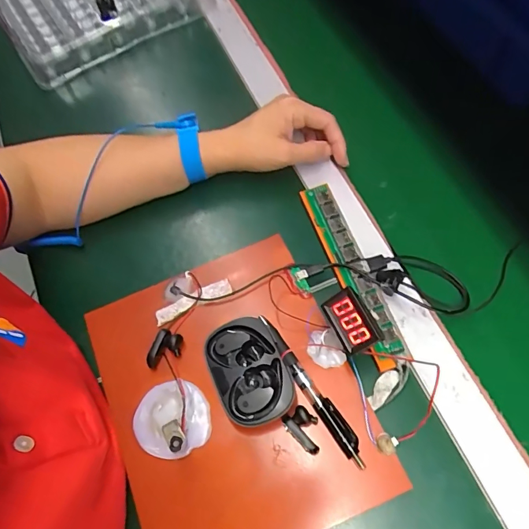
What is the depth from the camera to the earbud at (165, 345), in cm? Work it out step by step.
Edge pixels: (171, 330), (151, 370)
True size across the view ≈ 3.8 cm
Size in the image = √((171 − 151)² + (370 − 330)²) = 45 px
Focal length ≈ 410 px
Distance from the camera = focal length × true size / size in the image = 410 × 3.8 / 45 = 34.6 cm
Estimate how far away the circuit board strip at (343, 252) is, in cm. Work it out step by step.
Edge pixels: (307, 189), (391, 367)
True size across the view ≈ 18.2 cm
Size in the image = √((391 − 307)² + (367 − 189)²) = 197 px
Distance from the camera = focal length × true size / size in the image = 410 × 18.2 / 197 = 37.9 cm
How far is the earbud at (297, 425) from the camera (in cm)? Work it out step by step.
Edge pixels: (286, 415), (318, 453)
True size across the view ≈ 3.9 cm
Size in the image = √((318 − 286)² + (453 − 415)²) = 50 px
Distance from the camera = focal length × true size / size in the image = 410 × 3.9 / 50 = 32.0 cm
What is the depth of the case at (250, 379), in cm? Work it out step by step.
Edge pixels: (224, 324), (273, 422)
True size across the view ≈ 8.8 cm
Size in the image = √((273 − 224)² + (422 − 324)²) = 110 px
Distance from the camera = focal length × true size / size in the image = 410 × 8.8 / 110 = 32.8 cm
